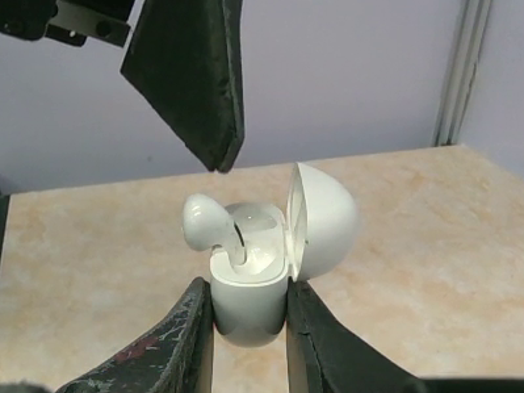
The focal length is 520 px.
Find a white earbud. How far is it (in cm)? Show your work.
Pixel: (210, 228)
Opposite edges: (182, 215), (242, 239)
Size in the image = √((242 − 182)² + (239 − 215)²) = 65 px
Actual size ≈ 1.7 cm
Depth = focal length × actual size ÷ size in the image = 520 × 1.7 ÷ 65 = 13.6 cm
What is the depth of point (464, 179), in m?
0.753
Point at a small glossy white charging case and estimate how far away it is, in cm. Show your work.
Pixel: (298, 245)
Opposite edges: (215, 313), (332, 178)
Size in the image = √((332 − 215)² + (313 − 178)²) = 179 px
Actual size ≈ 4.7 cm
Depth = focal length × actual size ÷ size in the image = 520 × 4.7 ÷ 179 = 13.7 cm
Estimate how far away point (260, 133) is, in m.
0.809
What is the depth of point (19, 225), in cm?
59.4
